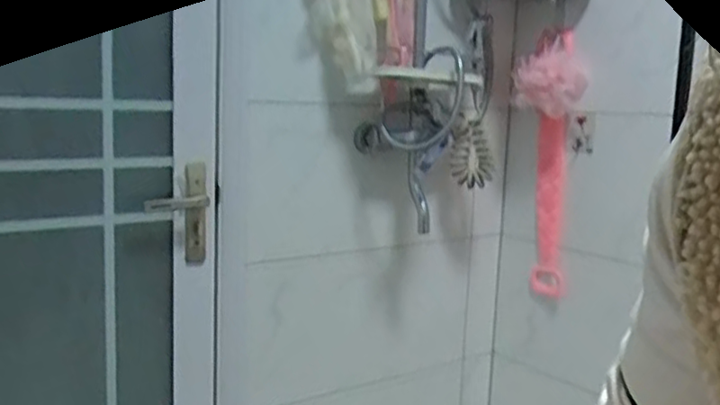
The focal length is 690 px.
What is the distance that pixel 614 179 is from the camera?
4.768 ft

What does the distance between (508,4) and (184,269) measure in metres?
0.89

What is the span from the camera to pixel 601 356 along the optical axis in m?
1.46

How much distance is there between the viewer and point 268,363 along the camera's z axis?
4.370 feet

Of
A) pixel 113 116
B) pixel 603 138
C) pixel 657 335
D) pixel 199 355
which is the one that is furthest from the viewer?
pixel 603 138

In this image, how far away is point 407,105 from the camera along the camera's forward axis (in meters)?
1.36

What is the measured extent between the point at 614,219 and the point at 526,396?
0.61 meters

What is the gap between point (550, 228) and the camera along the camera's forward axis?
152.5 cm

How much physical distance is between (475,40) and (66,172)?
84.2cm

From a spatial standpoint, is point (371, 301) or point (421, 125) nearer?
point (421, 125)

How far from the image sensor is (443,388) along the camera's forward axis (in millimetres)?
1667

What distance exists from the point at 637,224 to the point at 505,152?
0.34 metres

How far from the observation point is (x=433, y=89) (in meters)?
1.34

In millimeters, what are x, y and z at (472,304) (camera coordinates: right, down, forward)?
(273, 247, 1659)

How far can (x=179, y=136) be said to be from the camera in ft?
3.64

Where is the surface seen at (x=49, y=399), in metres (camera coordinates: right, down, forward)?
(-0.651, 0.412, 1.438)

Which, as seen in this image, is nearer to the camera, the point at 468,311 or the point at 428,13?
the point at 428,13

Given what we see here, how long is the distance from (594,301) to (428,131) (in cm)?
52.8

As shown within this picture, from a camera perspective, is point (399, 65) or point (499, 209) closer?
point (399, 65)

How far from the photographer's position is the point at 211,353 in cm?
131.0

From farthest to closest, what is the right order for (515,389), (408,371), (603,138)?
1. (515,389)
2. (408,371)
3. (603,138)

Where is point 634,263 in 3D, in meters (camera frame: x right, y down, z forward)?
(0.582, 0.129, 1.454)

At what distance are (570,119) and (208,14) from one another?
2.544ft
